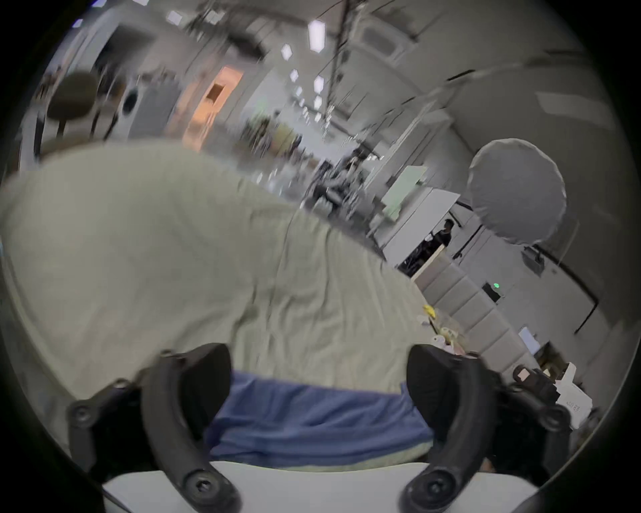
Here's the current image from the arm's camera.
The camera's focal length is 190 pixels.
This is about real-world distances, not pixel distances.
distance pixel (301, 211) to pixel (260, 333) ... 835 mm
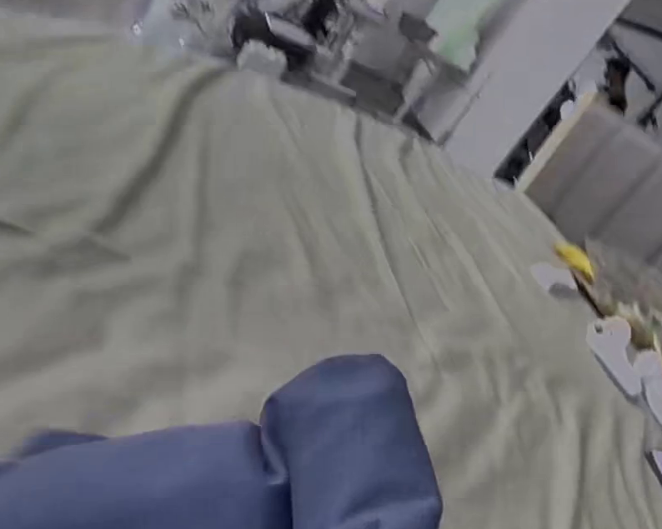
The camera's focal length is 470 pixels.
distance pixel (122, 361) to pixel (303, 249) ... 216 mm
